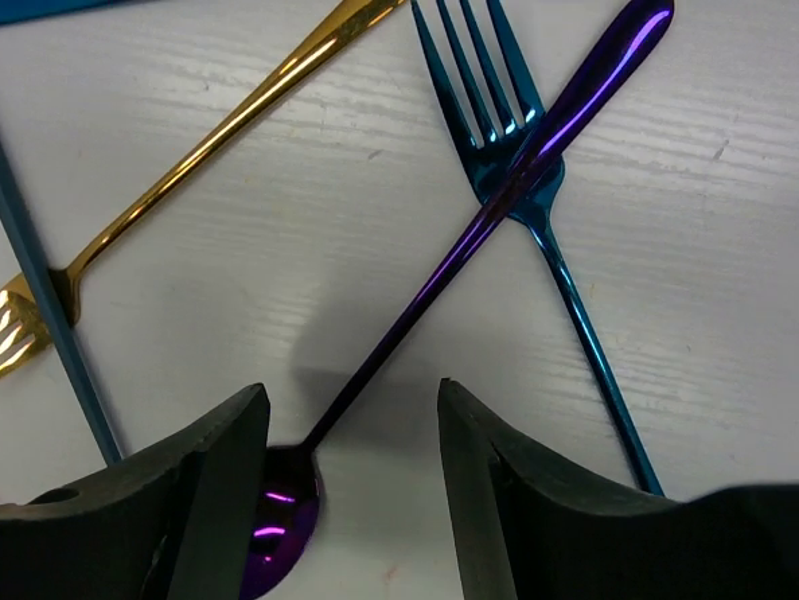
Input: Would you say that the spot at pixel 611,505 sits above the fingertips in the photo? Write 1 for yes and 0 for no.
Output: 0
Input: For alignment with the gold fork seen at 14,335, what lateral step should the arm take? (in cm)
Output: left 11
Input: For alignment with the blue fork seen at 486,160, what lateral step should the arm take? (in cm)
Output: right 4
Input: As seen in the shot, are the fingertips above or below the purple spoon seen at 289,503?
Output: above
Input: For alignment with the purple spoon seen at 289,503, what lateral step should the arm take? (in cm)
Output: left 2
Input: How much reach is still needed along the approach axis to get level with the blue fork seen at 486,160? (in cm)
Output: 4
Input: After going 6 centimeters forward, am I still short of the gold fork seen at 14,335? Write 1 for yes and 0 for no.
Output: 0
